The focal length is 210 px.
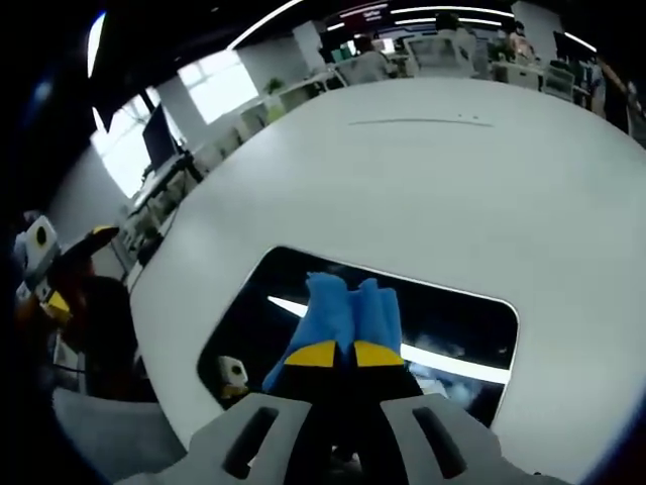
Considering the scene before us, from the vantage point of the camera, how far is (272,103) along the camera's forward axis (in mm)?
3057

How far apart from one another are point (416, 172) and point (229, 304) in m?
0.248

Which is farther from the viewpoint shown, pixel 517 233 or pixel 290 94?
pixel 290 94

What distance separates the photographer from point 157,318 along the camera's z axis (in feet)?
0.726

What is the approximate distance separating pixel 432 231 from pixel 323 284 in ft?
0.343

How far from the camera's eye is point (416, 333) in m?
0.117

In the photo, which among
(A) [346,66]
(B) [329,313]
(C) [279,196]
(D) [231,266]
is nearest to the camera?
(B) [329,313]

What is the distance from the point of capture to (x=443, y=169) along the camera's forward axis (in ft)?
0.699

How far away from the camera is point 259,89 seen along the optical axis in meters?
3.914

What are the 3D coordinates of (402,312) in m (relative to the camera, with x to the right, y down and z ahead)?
(0.044, 0.043, 0.130)

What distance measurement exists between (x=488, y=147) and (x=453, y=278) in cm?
22.4

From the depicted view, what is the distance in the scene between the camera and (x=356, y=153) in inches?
11.84

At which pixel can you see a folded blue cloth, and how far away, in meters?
[344, 309], 0.114 meters

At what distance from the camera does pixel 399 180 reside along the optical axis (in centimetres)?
22.5

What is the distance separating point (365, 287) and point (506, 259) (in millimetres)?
115

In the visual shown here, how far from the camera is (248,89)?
3.733 metres

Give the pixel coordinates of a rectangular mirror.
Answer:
[444, 319]

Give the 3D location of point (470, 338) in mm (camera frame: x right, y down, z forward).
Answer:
(82, 56, 101)

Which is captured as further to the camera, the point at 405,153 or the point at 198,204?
the point at 198,204
